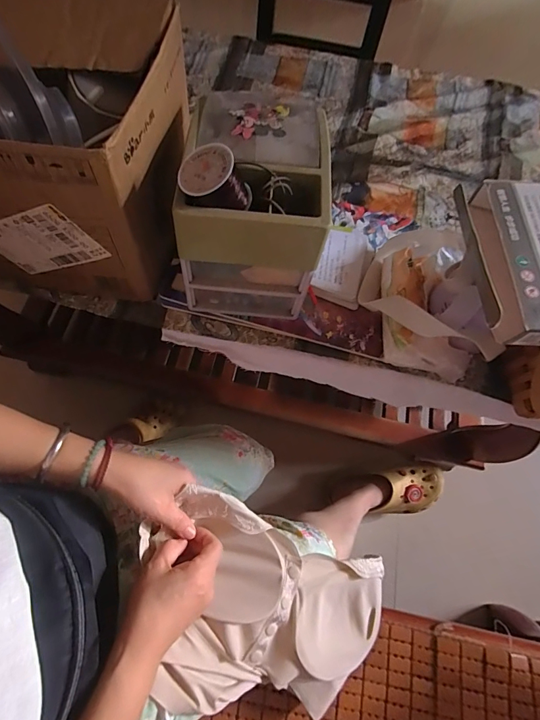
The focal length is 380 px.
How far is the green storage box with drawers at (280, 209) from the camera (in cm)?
40.5
